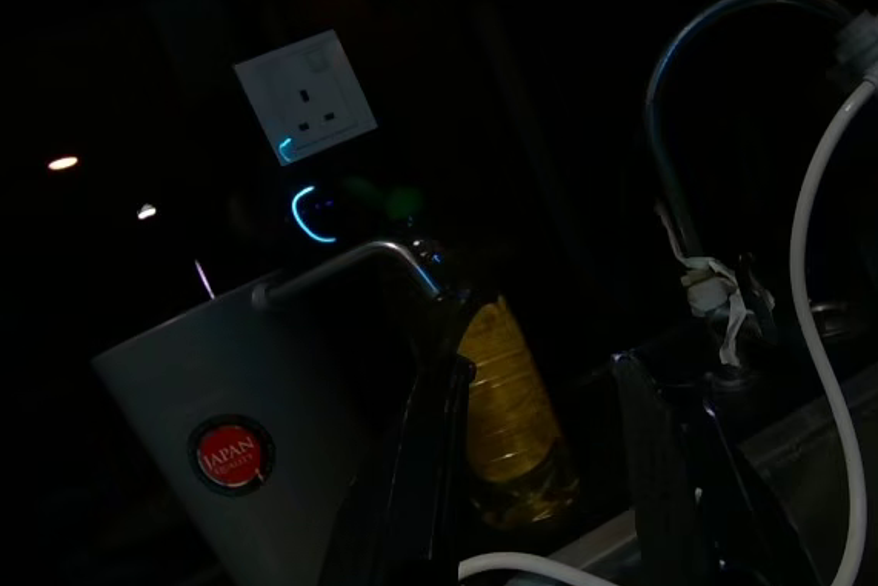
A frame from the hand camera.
how wide the white wall socket is (meters)?

0.078

Find the distance between the white wall socket and the camera. I need it in meters.

0.466

